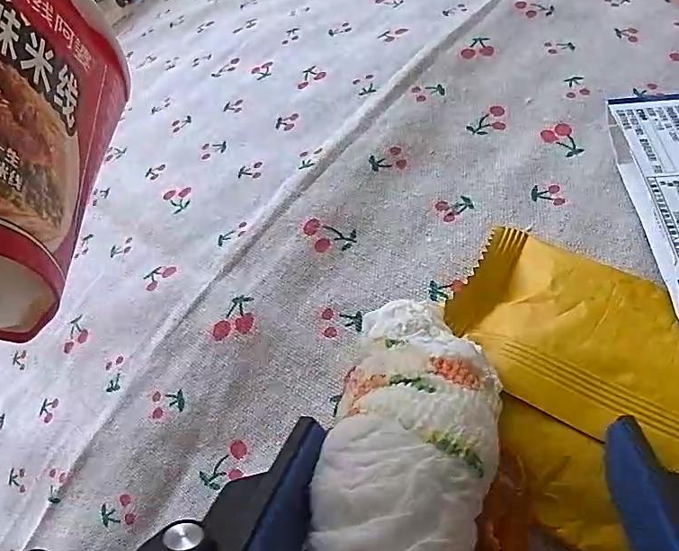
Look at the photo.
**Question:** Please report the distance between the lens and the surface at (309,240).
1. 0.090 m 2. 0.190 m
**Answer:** 2

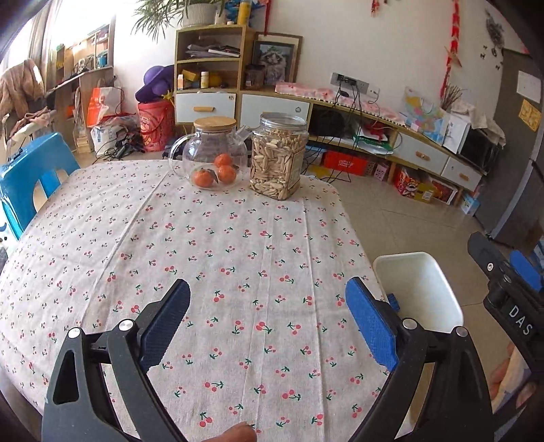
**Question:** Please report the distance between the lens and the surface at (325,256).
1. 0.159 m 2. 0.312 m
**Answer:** 2

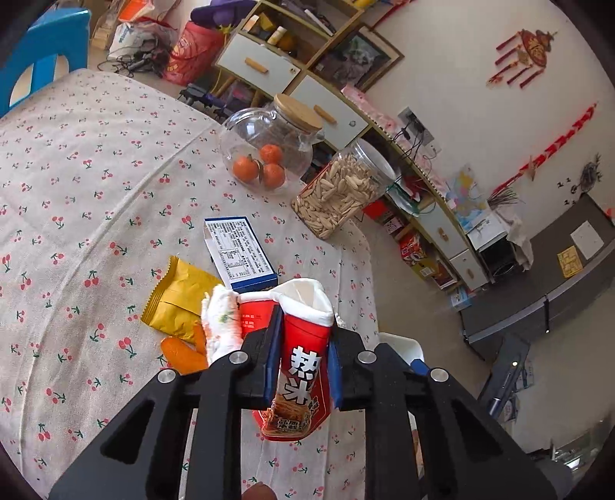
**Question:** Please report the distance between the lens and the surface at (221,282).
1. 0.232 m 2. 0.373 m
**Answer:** 1

